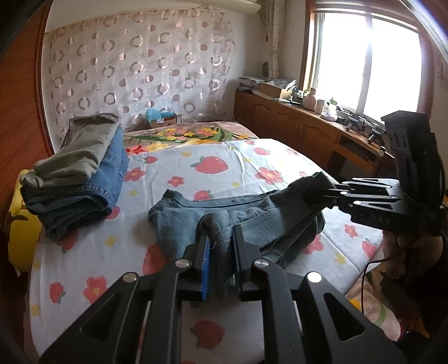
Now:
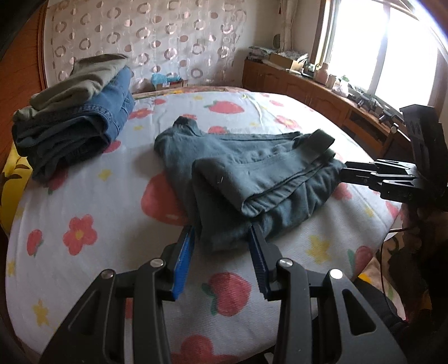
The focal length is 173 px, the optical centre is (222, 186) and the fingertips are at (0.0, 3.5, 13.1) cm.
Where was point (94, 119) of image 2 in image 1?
[96, 198]
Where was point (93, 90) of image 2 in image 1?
[91, 172]
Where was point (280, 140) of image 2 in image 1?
[258, 202]
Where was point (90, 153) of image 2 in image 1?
[95, 219]
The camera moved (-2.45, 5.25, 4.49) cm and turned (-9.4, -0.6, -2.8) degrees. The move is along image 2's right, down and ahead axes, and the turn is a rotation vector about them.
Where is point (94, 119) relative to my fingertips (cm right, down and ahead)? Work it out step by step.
Same point in image 1: (96, 198)
Lens distortion: too large to triangulate
Estimated depth ≈ 14.4 cm
Right of the camera ≈ -14.5 cm
Down from the camera ≈ -7.5 cm
Offset = (right, down, depth) − fingertips = (-14.5, -7.5, 14.4) − (0.0, 3.5, 13.1) = (-14.5, -11.0, 1.3) cm
Between the fingers? no
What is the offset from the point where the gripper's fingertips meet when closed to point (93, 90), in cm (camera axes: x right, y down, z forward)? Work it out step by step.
Same point in image 1: (91, 172)
Lens distortion: too large to triangulate
Estimated depth ≈ 13.3 cm
Right of the camera ≈ -14.9 cm
Down from the camera ≈ -11.0 cm
Offset = (right, down, depth) − fingertips = (-14.9, -11.0, 13.3) − (0.0, 3.5, 13.1) = (-14.9, -14.5, 0.2) cm
Between the fingers? no
